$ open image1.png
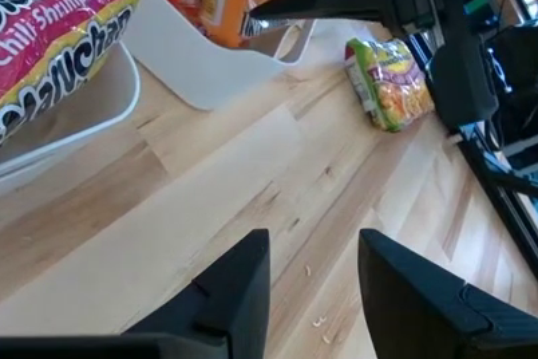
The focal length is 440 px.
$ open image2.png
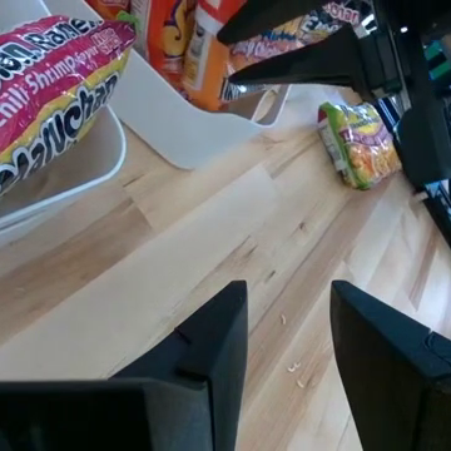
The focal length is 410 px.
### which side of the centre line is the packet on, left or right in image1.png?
right

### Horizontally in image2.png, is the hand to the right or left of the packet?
left

